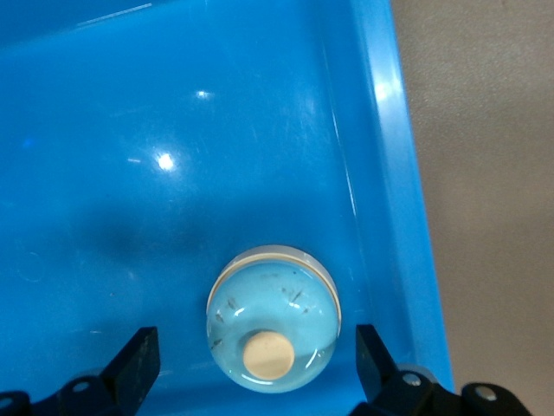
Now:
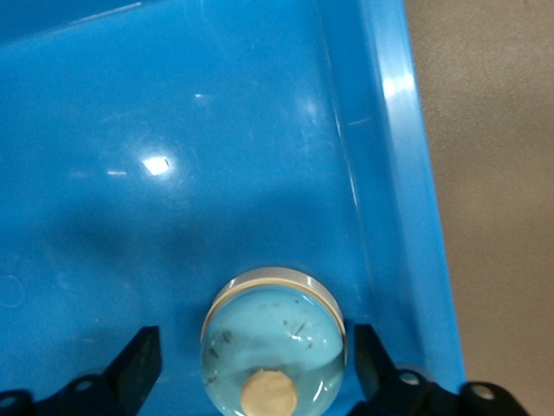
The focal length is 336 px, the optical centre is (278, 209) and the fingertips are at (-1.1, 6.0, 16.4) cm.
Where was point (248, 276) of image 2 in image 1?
[250, 252]
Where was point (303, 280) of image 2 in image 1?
[301, 256]
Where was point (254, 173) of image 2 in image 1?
[257, 161]
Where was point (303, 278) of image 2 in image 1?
[301, 254]
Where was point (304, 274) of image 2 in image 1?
[302, 251]
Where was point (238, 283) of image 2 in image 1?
[241, 259]
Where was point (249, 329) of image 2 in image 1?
[251, 295]
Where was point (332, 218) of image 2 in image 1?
[329, 203]
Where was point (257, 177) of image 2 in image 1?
[260, 164]
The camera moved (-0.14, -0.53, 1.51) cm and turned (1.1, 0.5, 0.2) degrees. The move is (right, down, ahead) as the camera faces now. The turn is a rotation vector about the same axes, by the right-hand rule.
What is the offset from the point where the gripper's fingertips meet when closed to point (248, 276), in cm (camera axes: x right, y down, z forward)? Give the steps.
Same point in image 1: (250, 252)
Lens distortion: small
Without the rotation = (250, 252) rotated by (-1.1, -0.5, -0.2) degrees = (247, 259)
Shift in y = 259 − 276 = -17 px
Pixels from centre = 259 − 209 = 50 px
Depth = (focal length × move down − pixels from centre × move ahead) ÷ shift = (336 × (-0.53) − 50 × 1.51) ÷ (-17) = (-178.08 − 75.5) ÷ (-17) = -253.58 ÷ (-17) = 14.9 cm
Right of the camera = (x − centre x) × depth ÷ focal length = (248 − 278) × 14.9 ÷ 336 = -1.3 cm
Down from the camera = (y − centre y) × depth ÷ focal length = (276 − 209) × 14.9 ÷ 336 = 3.0 cm
Offset = (right, down, depth) − fingertips = (-1.3, 3.0, 14.9) − (-1.1, 6.0, 16.4) = (-0.2, -3.0, -1.5) cm
Would the fingertips close on that exact spot? no
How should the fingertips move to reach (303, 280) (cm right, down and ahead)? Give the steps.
Same point in image 1: (301, 256)
Lens distortion: small
Without the rotation = (301, 256) rotated by (-1.1, -0.5, -0.2) degrees = (298, 262)
Shift in y = 262 − 280 = -18 px
Pixels from centre = 262 − 209 = 53 px
Depth = (focal length × move down − pixels from centre × move ahead) ÷ shift = (336 × (-0.53) − 53 × 1.51) ÷ (-18) = (-178.08 − 80.03) ÷ (-18) = -258.11 ÷ (-18) = 14.3 cm
Right of the camera = (x − centre x) × depth ÷ focal length = (303 − 278) × 14.3 ÷ 336 = 1.1 cm
Down from the camera = (y − centre y) × depth ÷ focal length = (280 − 209) × 14.3 ÷ 336 = 3.0 cm
Offset = (right, down, depth) − fingertips = (1.1, 3.0, 14.3) − (-1.1, 6.0, 16.4) = (2.2, -3.0, -2.1) cm
Would the fingertips close on that exact spot? no
